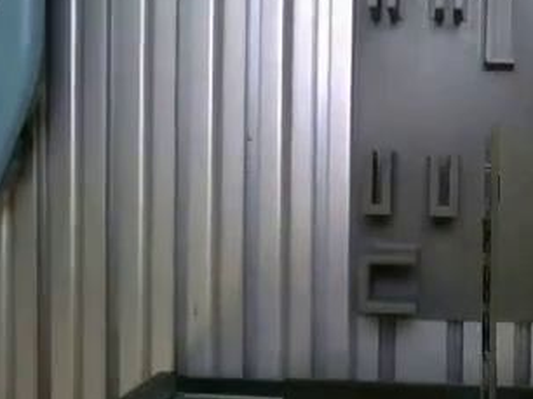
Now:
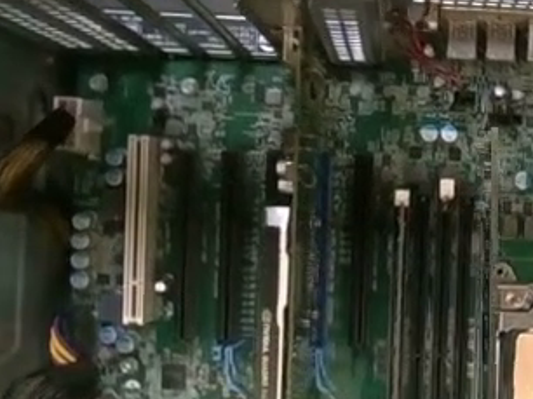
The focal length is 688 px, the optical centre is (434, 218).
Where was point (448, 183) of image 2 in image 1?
out of view
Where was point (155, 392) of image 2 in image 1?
out of view
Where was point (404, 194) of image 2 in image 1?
out of view
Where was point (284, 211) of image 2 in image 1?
out of view
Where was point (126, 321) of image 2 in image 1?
out of view
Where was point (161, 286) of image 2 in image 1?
out of view
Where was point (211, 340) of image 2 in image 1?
out of view
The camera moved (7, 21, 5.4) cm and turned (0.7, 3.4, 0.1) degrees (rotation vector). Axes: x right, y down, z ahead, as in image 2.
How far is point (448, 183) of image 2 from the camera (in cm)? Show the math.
In image 1: out of view, so can't triangulate
Depth ≈ 31.2 cm
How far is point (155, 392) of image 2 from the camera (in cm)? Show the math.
In image 1: out of view, so can't triangulate
Depth ≈ 32.4 cm
